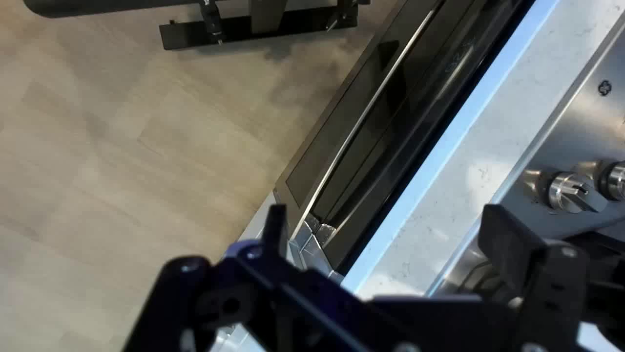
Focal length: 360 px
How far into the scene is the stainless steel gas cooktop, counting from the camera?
355 millimetres.
